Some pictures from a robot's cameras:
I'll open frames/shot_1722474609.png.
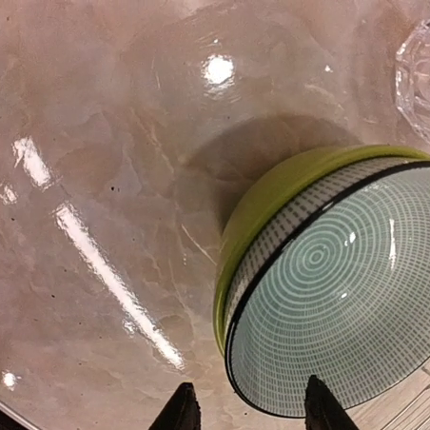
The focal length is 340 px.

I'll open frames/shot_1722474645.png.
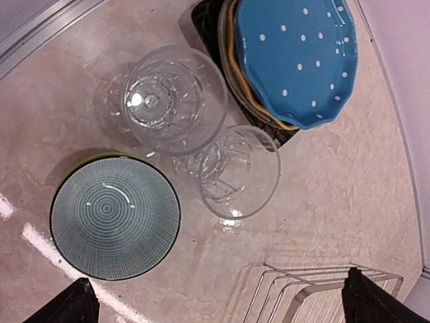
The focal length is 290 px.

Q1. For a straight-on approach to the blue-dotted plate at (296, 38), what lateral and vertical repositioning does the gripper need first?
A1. right 0.091 m; up 0.067 m

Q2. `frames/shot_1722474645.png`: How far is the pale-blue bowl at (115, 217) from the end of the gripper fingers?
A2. approximately 0.182 m

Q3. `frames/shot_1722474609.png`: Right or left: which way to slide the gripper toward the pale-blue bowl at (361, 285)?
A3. right

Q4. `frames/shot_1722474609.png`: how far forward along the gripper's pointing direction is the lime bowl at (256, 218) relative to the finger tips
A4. approximately 0.023 m

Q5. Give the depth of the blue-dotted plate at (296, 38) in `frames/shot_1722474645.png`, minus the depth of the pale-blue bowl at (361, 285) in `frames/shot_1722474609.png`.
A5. 0.141 m

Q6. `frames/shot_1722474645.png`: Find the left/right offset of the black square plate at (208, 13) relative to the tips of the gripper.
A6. left 0.007 m

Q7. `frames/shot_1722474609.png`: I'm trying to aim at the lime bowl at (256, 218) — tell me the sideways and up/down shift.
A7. right 0.001 m; up 0.048 m

